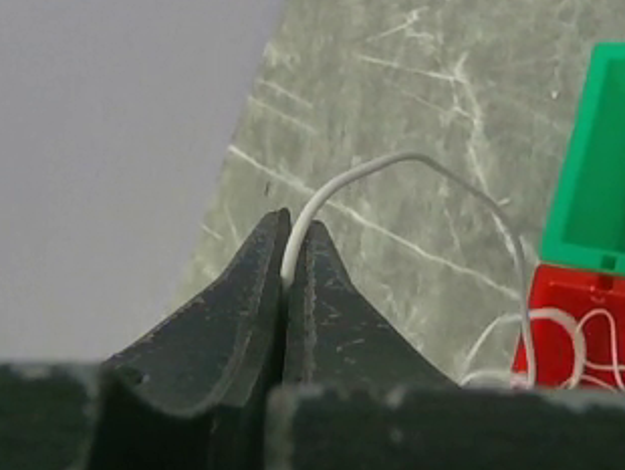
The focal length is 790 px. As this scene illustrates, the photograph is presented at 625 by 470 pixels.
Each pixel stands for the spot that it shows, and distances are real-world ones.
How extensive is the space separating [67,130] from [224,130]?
0.147m

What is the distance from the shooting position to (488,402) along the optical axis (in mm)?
35

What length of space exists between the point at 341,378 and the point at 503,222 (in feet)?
1.399

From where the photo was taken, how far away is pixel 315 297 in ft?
0.341

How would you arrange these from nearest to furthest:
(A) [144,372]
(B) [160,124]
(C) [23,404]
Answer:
(C) [23,404] → (A) [144,372] → (B) [160,124]

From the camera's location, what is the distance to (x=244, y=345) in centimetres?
8.9

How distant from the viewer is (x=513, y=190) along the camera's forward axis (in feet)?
1.618

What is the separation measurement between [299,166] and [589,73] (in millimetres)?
258

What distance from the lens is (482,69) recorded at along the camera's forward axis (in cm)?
53.3

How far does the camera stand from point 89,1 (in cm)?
53.9

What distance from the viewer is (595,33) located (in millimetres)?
492

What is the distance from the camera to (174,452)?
4.6 cm

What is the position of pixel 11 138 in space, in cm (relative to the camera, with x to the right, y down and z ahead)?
(-19.7, -6.4, 51.4)

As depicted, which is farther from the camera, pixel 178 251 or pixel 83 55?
pixel 178 251

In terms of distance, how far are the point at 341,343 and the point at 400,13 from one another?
0.540 meters

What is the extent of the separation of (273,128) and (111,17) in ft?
0.504

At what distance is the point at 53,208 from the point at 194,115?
0.139 m

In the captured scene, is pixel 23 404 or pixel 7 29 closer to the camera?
pixel 23 404

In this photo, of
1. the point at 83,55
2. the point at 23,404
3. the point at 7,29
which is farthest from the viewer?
the point at 83,55

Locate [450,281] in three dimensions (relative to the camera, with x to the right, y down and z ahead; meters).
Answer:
(0.087, 0.028, 0.500)

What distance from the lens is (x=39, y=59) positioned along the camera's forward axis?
0.518 m

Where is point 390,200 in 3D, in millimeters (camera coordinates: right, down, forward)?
(54, -24, 544)

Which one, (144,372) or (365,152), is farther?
(365,152)
